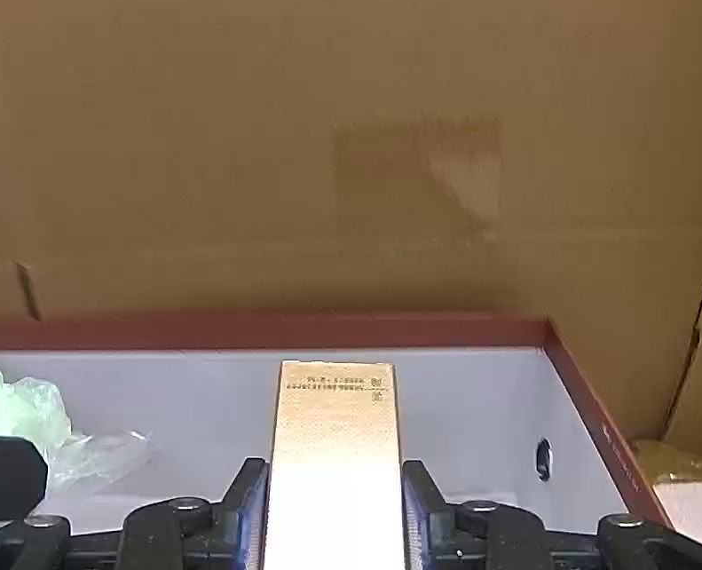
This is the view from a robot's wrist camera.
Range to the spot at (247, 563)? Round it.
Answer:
4 in from the camera.
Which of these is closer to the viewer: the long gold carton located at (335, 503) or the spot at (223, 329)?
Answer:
Going with the long gold carton located at (335, 503).
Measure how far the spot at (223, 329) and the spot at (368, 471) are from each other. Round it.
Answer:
11 in or so.
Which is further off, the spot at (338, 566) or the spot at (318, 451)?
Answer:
Farther: the spot at (318, 451)
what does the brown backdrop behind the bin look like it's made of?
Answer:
It looks like corrugated cardboard.
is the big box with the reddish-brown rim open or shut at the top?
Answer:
open at the top
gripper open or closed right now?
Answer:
It's partly open, with its fingers on either side of a long box.
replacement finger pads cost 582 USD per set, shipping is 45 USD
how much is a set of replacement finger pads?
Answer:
A set of replacement finger pads costs 582 USD.
